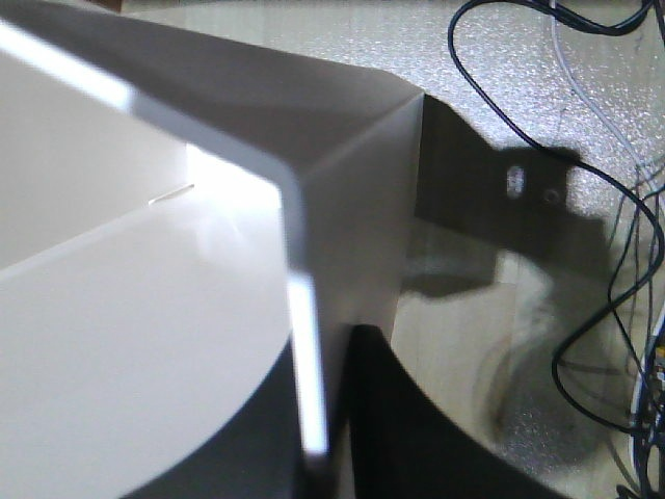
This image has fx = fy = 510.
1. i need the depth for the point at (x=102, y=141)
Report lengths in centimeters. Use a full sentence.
The range from the camera to the point at (x=102, y=141) is 44.2 centimeters.
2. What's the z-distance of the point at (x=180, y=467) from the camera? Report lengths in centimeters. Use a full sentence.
From where the picture was taken, the point at (x=180, y=467) is about 6.4 centimeters away.
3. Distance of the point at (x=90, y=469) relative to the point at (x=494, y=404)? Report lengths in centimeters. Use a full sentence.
The Euclidean distance from the point at (x=494, y=404) to the point at (x=90, y=469) measures 57.8 centimeters.
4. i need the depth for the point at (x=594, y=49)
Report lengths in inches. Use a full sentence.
Seen from the camera, the point at (x=594, y=49) lies at a depth of 22.8 inches.
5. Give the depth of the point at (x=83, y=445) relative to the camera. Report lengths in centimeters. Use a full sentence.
Relative to the camera, the point at (x=83, y=445) sits at a depth of 23.3 centimeters.
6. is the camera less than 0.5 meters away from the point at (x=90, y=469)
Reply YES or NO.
YES
